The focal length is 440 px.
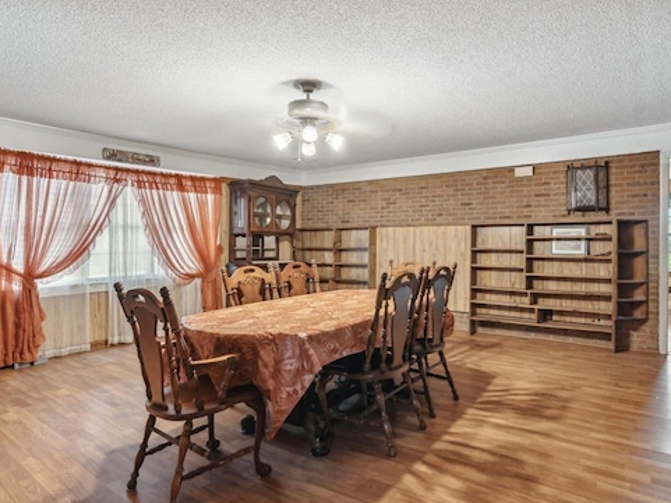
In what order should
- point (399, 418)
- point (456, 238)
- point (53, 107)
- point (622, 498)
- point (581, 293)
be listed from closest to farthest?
point (622, 498) → point (399, 418) → point (53, 107) → point (581, 293) → point (456, 238)

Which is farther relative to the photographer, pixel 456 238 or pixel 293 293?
pixel 456 238

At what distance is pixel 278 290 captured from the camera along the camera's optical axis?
406cm

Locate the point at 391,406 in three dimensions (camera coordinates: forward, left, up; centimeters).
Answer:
(324, -42, -115)

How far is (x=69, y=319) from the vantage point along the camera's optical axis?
5060 mm

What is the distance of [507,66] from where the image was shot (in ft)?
9.57

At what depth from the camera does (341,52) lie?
276cm

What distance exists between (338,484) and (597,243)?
165 inches

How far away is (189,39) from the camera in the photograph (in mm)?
2646

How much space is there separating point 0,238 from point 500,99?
4.86 m

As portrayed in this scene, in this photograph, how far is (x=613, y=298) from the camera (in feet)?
14.9

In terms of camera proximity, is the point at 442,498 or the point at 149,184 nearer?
the point at 442,498

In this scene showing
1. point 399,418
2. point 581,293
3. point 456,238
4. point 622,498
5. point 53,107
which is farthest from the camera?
point 456,238

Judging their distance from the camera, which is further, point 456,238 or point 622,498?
point 456,238

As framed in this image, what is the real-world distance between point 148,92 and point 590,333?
16.8 ft

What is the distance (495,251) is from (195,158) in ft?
13.8

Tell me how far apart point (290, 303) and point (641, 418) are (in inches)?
103

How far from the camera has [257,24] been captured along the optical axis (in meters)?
2.43

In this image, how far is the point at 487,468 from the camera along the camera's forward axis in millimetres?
2306

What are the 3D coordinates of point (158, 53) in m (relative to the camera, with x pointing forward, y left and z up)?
(2.85, 1.11, 1.25)

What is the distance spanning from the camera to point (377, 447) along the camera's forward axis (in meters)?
2.60

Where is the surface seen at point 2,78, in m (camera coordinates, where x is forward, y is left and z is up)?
(3.35, 2.40, 1.25)

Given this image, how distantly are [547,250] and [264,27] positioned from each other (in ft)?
13.8
